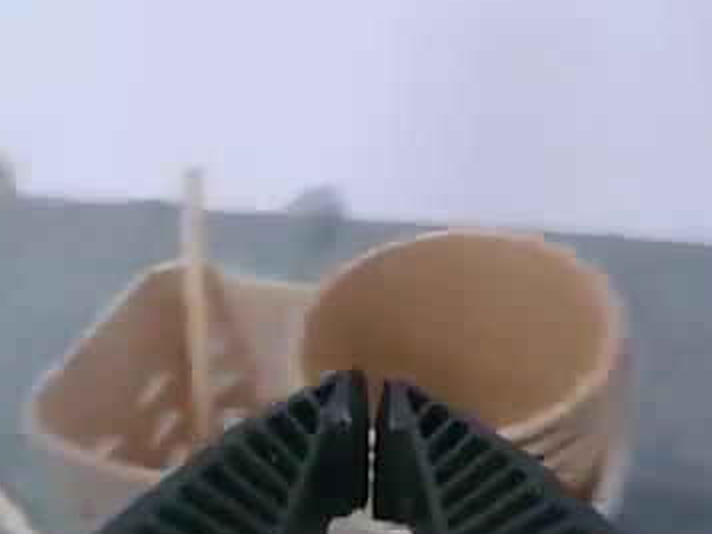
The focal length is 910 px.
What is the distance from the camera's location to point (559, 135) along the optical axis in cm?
53.4

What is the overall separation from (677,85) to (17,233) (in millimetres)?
427

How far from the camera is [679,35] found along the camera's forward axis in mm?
475

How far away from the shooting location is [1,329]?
0.540 meters

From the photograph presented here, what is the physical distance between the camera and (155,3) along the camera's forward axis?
0.551m

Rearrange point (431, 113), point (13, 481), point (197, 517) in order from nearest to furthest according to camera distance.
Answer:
point (197, 517), point (13, 481), point (431, 113)

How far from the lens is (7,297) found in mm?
561

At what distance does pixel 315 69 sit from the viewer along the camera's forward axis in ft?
1.809

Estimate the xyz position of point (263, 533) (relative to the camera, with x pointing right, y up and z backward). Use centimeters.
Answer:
(-0.9, -2.7, -9.6)

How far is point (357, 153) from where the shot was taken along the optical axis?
1.904 ft

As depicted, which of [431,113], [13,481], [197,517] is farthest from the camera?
[431,113]

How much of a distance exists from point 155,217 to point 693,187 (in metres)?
0.340

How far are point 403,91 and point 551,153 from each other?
0.321ft

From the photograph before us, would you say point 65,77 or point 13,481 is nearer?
point 13,481

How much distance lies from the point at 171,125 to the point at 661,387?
0.355 meters

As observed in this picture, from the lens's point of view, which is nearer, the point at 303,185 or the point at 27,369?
the point at 27,369

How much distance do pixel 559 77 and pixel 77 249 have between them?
31.8cm

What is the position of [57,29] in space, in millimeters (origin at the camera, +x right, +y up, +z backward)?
(-190, 152, -581)

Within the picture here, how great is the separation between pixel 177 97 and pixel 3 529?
28.3cm

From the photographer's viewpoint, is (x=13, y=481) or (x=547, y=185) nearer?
(x=13, y=481)

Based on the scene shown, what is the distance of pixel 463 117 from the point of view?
54.4cm

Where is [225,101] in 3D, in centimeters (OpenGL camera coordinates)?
(-8.4, 10.7, -58.3)

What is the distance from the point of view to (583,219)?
566 mm
